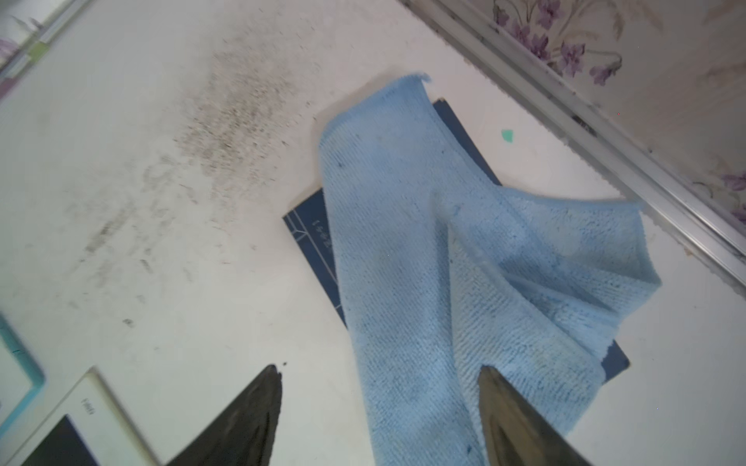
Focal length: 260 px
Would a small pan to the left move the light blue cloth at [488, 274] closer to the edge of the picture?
yes
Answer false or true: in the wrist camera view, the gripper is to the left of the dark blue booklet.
false
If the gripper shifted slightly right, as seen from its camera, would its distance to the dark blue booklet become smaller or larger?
larger
